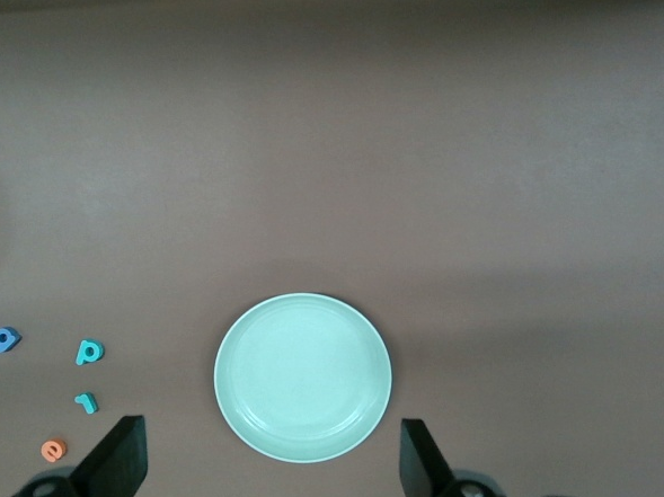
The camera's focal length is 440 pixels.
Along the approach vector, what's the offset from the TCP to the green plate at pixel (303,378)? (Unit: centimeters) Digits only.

33.5

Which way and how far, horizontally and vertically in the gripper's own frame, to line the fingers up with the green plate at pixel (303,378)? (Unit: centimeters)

right: 1.1, down: 10.6

